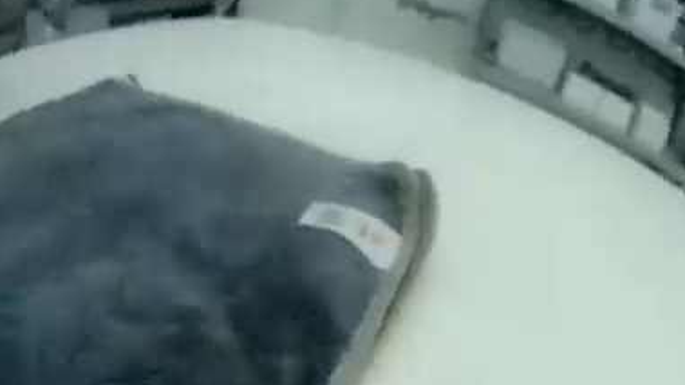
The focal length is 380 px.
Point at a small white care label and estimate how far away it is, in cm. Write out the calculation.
Pixel: (353, 232)
Endpoints: (311, 204), (397, 254)
Size in pixels = sqrt((397 - 311)**2 + (254 - 204)**2) = 99 px
Physical size ~ 5.4 cm
Depth = focal length * physical size / size in pixels = 380 * 5.4 / 99 = 20.7 cm
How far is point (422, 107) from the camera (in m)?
0.497
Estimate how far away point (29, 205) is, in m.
0.173
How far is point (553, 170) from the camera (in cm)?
42.1
